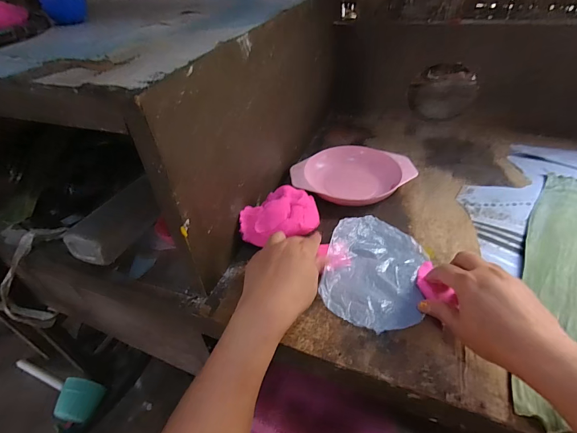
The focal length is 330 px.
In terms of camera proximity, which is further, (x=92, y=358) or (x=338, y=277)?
(x=92, y=358)

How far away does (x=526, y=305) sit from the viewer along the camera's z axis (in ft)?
0.88

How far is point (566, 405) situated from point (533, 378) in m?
0.02

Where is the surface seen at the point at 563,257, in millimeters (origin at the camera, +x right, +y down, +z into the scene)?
(323, 48, 395)

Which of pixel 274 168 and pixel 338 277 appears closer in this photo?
pixel 338 277

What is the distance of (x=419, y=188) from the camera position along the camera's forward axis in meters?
0.51

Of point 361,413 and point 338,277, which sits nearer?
point 338,277

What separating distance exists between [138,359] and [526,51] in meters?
1.34

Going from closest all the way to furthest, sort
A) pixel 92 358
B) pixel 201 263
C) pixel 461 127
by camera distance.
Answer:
pixel 201 263 → pixel 461 127 → pixel 92 358

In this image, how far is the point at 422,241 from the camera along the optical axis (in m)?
0.43

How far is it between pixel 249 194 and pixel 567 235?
0.40 metres

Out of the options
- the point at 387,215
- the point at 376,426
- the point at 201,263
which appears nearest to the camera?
the point at 201,263

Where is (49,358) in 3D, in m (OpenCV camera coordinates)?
(-0.862, 0.510, 1.143)

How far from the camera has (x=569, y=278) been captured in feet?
1.22

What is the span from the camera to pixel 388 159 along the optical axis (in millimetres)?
524

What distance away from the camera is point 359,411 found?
0.54 metres

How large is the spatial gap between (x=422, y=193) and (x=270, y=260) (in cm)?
29.9

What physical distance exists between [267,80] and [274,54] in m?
0.04

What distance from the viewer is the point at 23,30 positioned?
16.13 inches

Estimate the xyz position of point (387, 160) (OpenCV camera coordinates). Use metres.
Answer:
(0.157, -0.089, 0.524)

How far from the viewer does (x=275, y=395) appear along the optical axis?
56.7cm

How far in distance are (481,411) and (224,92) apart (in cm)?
36.8

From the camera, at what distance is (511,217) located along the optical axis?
0.45 m
